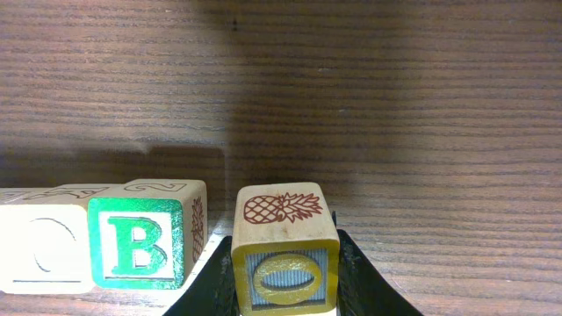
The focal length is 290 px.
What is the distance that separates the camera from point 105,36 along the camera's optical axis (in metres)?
0.110

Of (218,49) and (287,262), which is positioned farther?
(218,49)

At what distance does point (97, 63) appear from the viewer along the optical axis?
112 millimetres

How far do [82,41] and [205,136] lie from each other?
60 mm

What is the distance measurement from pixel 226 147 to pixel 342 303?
69mm

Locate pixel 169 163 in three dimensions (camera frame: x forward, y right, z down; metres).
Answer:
(0.116, -0.044, 0.003)

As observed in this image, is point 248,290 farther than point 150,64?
No

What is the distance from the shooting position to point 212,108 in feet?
0.373

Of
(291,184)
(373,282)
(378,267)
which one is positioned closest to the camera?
(373,282)

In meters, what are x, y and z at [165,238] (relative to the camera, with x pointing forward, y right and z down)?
(0.089, -0.035, 0.026)

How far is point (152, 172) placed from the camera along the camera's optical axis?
0.117 metres

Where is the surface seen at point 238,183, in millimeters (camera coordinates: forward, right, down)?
(117, -16, 11)

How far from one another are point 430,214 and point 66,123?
154mm

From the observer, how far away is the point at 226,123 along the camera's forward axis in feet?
0.375

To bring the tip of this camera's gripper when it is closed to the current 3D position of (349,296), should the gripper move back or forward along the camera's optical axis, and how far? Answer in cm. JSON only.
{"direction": "back", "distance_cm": 2.3}

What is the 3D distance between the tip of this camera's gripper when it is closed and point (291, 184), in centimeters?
2.6

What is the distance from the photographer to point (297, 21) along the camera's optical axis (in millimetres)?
110

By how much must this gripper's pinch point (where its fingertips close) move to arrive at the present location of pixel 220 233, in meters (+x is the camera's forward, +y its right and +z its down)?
(0.025, -0.024, -0.002)

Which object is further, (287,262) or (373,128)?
(373,128)

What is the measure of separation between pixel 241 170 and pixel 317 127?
3.5cm

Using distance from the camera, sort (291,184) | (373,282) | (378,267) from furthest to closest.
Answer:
(378,267) → (291,184) → (373,282)

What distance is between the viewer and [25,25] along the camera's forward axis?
110mm

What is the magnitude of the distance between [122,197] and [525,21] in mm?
160

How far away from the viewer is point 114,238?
88mm

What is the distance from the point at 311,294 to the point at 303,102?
0.069 meters

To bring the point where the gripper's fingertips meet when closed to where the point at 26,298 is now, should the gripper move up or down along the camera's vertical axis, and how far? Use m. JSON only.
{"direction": "down", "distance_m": 0.027}

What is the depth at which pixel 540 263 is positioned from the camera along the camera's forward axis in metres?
0.121
